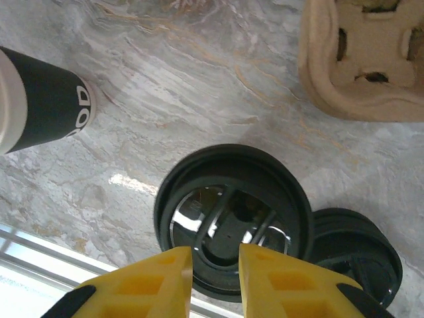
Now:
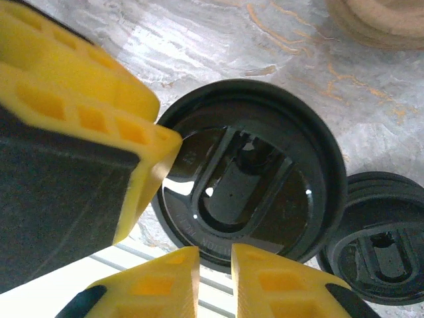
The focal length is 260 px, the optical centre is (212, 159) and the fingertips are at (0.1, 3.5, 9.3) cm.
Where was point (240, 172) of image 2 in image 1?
[236, 219]
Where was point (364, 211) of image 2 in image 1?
[329, 243]
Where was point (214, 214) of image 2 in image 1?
[214, 251]
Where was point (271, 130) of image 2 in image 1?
[262, 190]
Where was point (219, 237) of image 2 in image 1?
[217, 270]
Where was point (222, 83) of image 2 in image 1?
[221, 148]
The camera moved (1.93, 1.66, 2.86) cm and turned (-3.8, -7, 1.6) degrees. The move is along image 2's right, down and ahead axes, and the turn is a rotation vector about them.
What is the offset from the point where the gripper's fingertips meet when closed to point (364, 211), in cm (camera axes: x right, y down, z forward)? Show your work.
In image 1: (329, 243)
Lens distortion: small, but the parallax is too slight for a reliable depth
Depth ≈ 16.6 cm
Right of the camera = (x − centre x) × depth ÷ focal length = (364 − 212) × 16.6 ÷ 260 = 9.7 cm
Down from the camera = (y − centre y) × depth ÷ focal length = (211 − 159) × 16.6 ÷ 260 = 3.3 cm
Offset = (right, down, depth) − fingertips = (9.7, 3.3, 16.6) − (0.1, 3.5, 9.3) = (9.6, -0.2, 7.3) cm
Between the fingers? no
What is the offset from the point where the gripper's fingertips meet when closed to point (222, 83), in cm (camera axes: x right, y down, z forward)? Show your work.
In image 1: (221, 148)
Lens distortion: small
With the camera's turn undone = (221, 148) rotated by (3.8, 7, -1.6) degrees = (253, 130)
Parallax in y = 130 − 83 = 47 px
Pixels from centre = 130 − 159 = -29 px
Depth = (focal length × move down − pixels from centre × move ahead) ÷ parallax = (260 × 1.66 − (-29) × 2.86) ÷ 47 = (431.6 − (-82.94)) ÷ 47 = 514.54 ÷ 47 = 10.9 cm
Right of the camera = (x − centre x) × depth ÷ focal length = (222 − 212) × 10.9 ÷ 260 = 0.4 cm
Down from the camera = (y − centre y) × depth ÷ focal length = (83 − 159) × 10.9 ÷ 260 = -3.2 cm
Offset = (right, down, depth) − fingertips = (0.4, -3.2, 10.9) − (0.1, 3.5, 9.3) = (0.3, -6.7, 1.6) cm
Between the fingers? no
